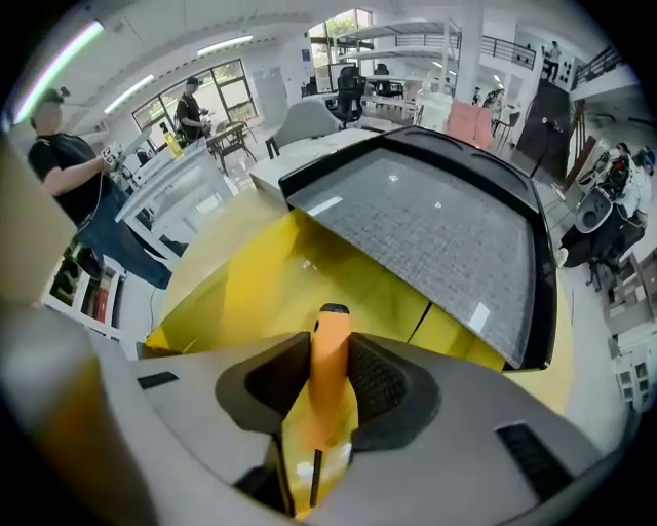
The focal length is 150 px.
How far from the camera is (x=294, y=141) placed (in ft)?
3.32

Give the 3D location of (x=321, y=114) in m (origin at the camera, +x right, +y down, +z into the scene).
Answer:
(-0.053, -1.028, 0.877)

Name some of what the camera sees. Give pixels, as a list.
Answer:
- yellow box (247, 288)

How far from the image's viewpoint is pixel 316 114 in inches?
34.86

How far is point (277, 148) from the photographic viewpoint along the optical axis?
95.8 centimetres

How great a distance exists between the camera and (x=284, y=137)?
3.123ft

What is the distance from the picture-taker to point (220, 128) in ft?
8.77

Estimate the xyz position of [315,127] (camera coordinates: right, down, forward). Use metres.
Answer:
(-0.102, -0.979, 0.964)

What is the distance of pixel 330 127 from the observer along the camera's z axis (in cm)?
92.7

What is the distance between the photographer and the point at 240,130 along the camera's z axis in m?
1.83

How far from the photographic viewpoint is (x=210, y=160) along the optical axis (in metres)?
0.64
